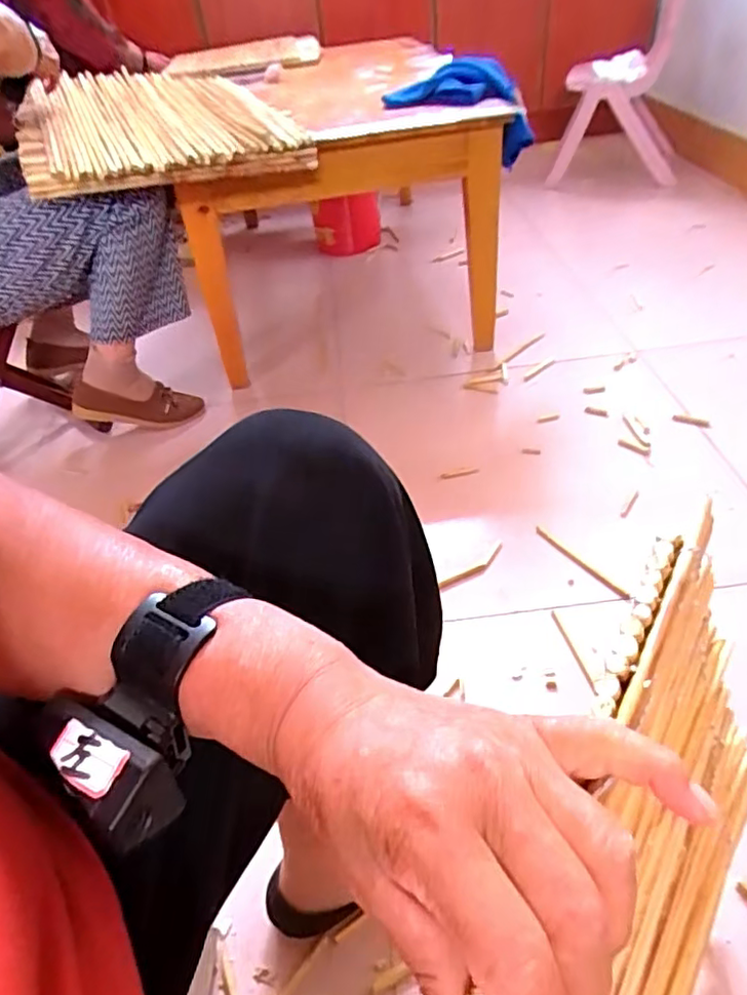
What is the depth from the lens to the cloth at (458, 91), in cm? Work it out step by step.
Edge pixels: (383, 95), (516, 161)
True span across the line of sight ~ 24.1 cm
Span in pixels = sqrt((516 - 383)**2 + (161 - 95)**2) = 148 px
Focal length ~ 620 px
Depth = focal length * true span / span in pixels = 620 * 24.1 / 148 = 101.0 cm
